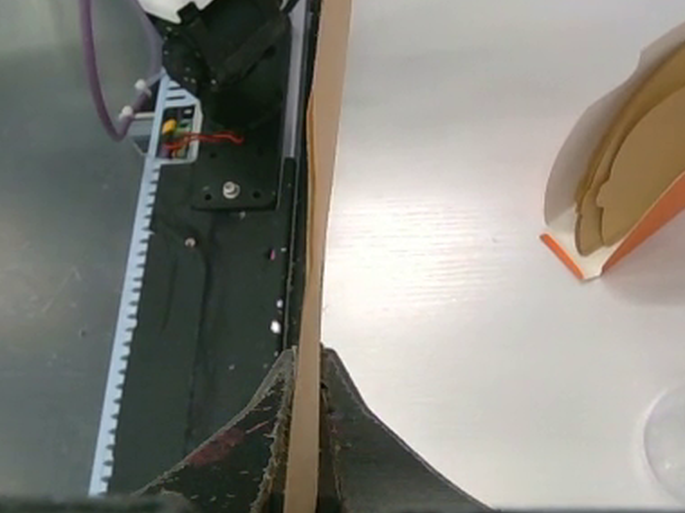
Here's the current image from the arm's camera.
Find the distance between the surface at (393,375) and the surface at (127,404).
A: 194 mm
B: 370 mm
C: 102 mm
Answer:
A
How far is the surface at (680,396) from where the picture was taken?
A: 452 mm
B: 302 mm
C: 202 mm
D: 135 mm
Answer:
A
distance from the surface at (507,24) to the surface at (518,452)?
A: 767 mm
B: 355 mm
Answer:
B
